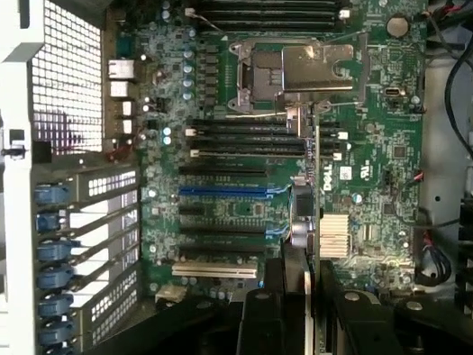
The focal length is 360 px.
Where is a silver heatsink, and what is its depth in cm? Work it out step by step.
Location: (335, 234)
Endpoints: (334, 214), (334, 258)
Size in pixels = 258 - 214 = 44 px
True size ≈ 4.4 cm
Depth = focal length * true size / size in pixels = 360 * 4.4 / 44 = 36.0 cm
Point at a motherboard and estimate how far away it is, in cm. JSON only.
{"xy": [381, 168], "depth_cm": 35.3}
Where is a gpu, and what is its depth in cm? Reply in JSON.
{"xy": [309, 304], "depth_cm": 12.4}
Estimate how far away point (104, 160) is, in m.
0.324
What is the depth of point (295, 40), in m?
0.347
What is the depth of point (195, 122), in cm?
34.9
